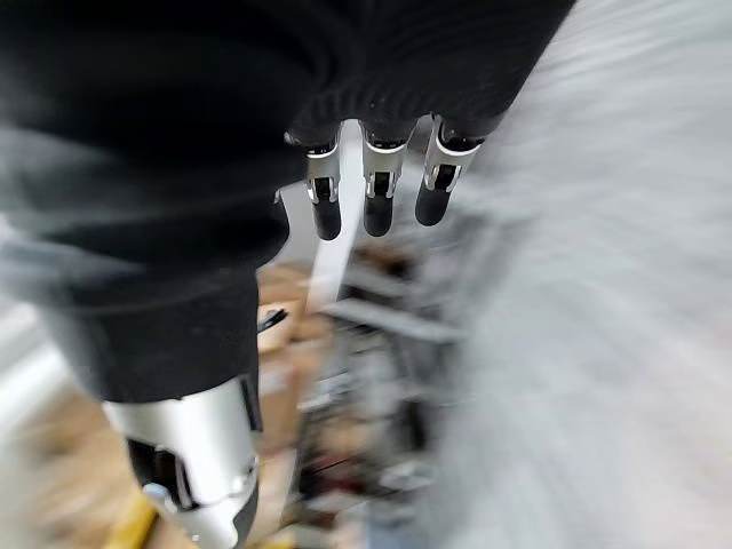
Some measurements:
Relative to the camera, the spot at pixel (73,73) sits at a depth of five centimetres.
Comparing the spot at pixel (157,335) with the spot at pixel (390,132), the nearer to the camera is the spot at pixel (157,335).
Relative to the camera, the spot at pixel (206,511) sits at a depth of nineteen centimetres.
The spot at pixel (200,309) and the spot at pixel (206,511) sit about seventeen centimetres from each other.
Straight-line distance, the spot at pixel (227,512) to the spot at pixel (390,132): twenty-one centimetres.
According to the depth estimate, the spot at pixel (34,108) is five centimetres from the camera.
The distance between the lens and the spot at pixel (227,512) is twenty centimetres.
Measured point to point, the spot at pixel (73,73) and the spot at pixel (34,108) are one centimetre apart.
